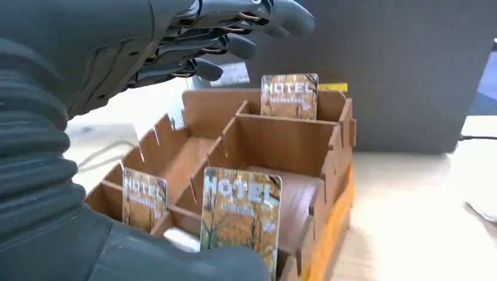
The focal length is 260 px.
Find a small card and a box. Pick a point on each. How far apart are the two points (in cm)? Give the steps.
Small card: at (289, 95), depth ≈ 20.8 cm
Box: at (297, 148), depth ≈ 20.4 cm
Offset in the image plane ≈ 4.4 cm
Depth offset = 20.8 - 20.4 = 0.4 cm
Total distance = √(offset in the image plane² + depth offset²) = √(4.4² + 0.4²) = 4.4 cm
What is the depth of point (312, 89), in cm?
20.1
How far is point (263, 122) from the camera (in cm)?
20.7
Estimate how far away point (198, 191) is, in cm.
18.8
